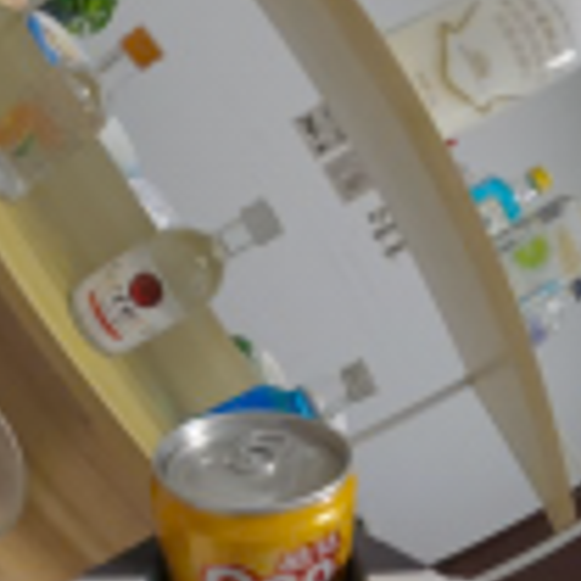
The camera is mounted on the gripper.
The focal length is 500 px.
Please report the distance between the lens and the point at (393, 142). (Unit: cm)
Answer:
The depth is 18.9 centimetres.
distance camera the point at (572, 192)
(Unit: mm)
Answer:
I'd say 1991 millimetres.
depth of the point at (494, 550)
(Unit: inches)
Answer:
Roughly 98.4 inches from the viewpoint.
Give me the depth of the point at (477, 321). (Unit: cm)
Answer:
Estimated at 22.3 centimetres.
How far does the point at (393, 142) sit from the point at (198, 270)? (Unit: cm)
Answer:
It's about 9.6 centimetres.
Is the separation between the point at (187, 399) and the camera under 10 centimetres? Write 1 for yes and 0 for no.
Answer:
0
